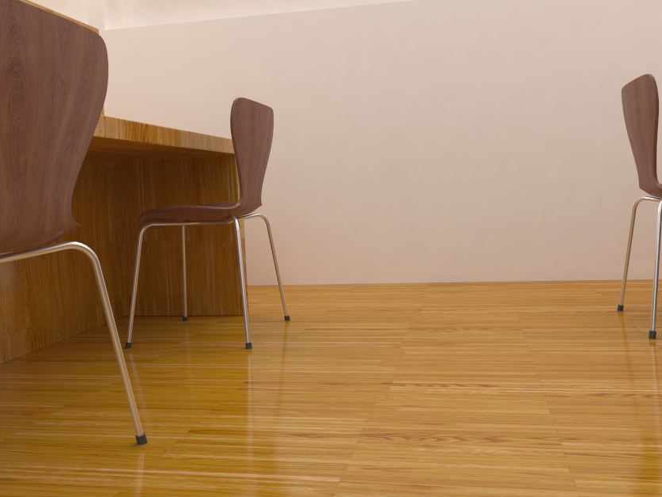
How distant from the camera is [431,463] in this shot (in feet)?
3.53

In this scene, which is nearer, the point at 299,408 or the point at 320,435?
the point at 320,435

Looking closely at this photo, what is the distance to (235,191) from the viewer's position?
240 centimetres

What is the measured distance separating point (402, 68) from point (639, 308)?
4.57 feet

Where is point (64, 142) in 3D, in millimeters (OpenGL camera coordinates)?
(-393, 157, -1033)

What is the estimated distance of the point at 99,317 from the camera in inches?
92.6

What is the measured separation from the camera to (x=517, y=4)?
2.89m

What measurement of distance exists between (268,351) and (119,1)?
229 cm

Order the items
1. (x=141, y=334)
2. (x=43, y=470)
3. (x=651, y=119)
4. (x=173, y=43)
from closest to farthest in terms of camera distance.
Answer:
(x=43, y=470)
(x=651, y=119)
(x=141, y=334)
(x=173, y=43)

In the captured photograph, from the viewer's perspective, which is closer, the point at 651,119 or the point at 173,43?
the point at 651,119

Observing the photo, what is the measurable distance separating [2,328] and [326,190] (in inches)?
62.2

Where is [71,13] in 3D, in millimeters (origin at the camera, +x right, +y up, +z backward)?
(-1305, 1180, -3514)

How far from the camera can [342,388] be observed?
1.50m

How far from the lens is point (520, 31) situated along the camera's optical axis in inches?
114

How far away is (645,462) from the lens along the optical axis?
3.43 feet

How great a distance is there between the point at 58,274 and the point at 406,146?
155cm

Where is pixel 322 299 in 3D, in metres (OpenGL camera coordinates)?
(-0.03, -0.20, -2.72)

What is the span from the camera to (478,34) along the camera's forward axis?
2.93m

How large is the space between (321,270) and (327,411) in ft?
5.97

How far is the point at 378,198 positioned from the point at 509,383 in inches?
66.0

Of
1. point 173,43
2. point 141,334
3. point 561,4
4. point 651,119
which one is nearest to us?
point 651,119

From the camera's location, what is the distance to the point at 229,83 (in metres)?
3.16

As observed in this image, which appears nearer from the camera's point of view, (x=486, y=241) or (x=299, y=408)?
(x=299, y=408)
